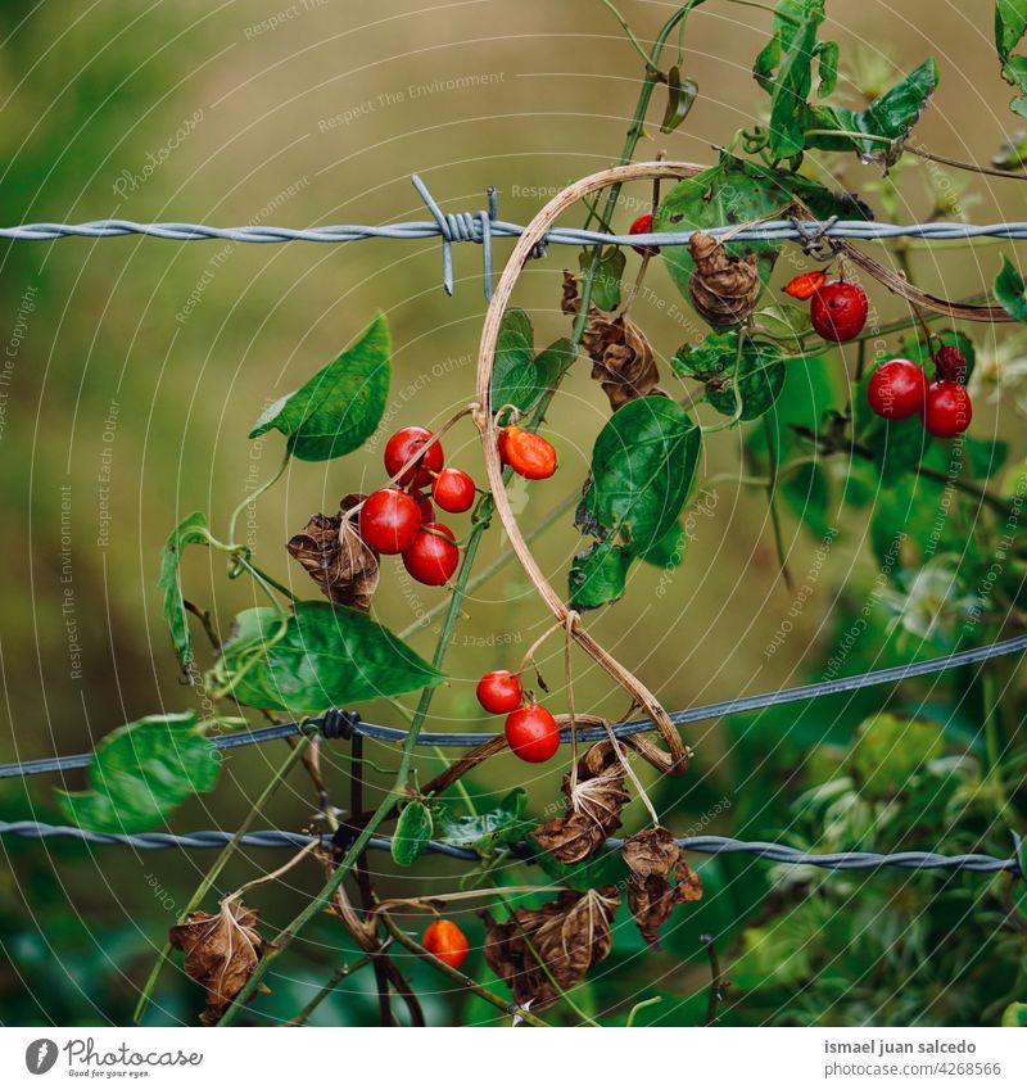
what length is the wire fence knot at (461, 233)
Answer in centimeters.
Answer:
3.8
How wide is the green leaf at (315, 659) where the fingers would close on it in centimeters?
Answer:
2.9
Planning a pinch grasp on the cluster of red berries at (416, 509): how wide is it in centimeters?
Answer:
3.0
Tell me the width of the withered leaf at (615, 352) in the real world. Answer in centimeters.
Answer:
1.7
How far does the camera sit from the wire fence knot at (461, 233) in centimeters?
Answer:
46.7
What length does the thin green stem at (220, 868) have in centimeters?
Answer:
9.4
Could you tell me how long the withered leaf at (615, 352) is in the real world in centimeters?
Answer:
4.1
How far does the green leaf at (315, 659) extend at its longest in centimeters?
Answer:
6.0
